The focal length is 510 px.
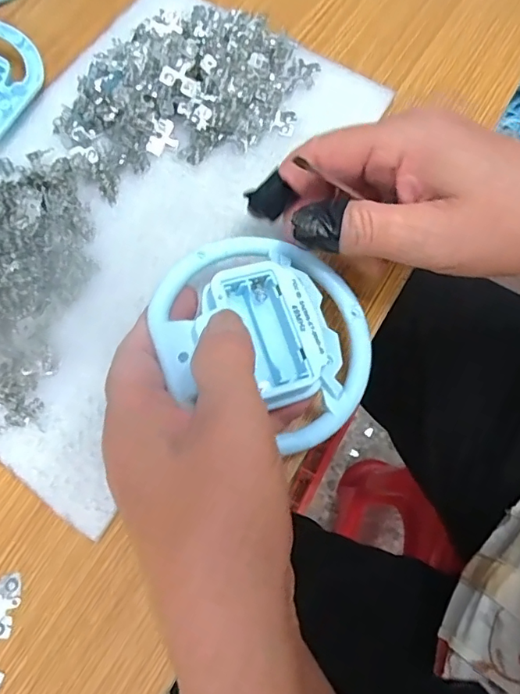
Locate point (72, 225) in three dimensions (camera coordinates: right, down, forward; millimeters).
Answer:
(-103, -67, 282)

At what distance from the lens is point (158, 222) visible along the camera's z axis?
28.9 centimetres

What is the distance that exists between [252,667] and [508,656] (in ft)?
0.668

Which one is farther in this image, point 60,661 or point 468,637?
point 468,637

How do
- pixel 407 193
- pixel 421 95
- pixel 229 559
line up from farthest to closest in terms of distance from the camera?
pixel 421 95 > pixel 407 193 > pixel 229 559

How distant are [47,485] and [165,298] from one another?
10.3 centimetres

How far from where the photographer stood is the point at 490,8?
0.360 metres

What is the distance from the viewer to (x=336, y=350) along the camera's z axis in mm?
234

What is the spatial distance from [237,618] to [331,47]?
14.35 inches

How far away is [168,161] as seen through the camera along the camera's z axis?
30.3 cm

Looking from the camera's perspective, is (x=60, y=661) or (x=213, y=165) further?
(x=213, y=165)

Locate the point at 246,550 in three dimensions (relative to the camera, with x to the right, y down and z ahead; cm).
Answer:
(-0.4, 6.2, 15.7)

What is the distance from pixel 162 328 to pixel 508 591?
0.250 m

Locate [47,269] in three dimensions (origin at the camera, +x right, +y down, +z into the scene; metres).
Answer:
(-0.111, -0.041, 0.269)

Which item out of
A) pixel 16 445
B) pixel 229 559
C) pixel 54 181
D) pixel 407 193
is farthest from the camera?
pixel 54 181

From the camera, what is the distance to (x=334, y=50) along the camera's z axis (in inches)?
14.30

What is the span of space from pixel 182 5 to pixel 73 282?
0.208 meters

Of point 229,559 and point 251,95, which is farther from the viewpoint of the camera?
point 251,95

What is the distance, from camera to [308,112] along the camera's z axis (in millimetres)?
318

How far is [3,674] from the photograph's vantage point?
0.222 m

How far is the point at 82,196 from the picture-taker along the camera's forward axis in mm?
291

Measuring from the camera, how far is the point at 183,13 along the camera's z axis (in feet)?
1.076

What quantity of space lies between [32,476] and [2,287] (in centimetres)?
9.7
